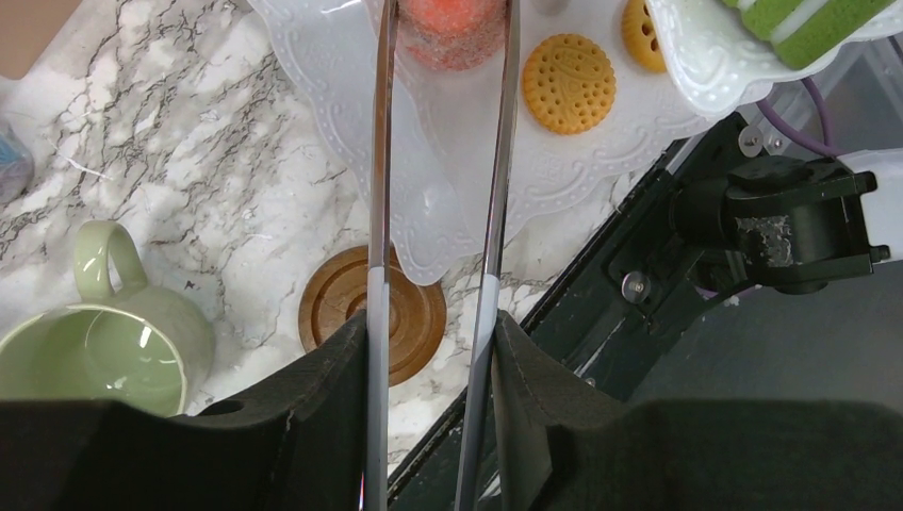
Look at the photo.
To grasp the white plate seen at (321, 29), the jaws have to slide left.
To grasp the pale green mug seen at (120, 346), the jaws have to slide left.
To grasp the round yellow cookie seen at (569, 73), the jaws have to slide right.
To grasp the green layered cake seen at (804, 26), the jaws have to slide right.
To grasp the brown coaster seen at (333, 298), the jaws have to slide left.
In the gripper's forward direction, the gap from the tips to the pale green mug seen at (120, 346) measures 7.0 cm.
